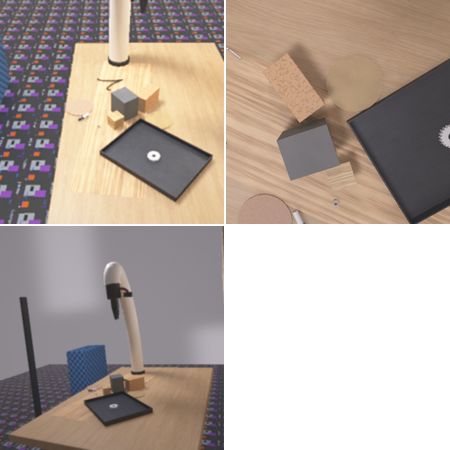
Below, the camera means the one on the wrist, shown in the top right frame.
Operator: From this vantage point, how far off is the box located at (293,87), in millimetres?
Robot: 398 mm
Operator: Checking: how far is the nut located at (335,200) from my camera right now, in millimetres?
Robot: 474 mm
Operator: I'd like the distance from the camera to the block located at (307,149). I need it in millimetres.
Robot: 388 mm
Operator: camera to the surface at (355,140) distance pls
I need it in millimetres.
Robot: 472 mm
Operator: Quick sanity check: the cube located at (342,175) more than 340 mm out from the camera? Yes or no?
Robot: yes
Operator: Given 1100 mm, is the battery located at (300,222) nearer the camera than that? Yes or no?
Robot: yes
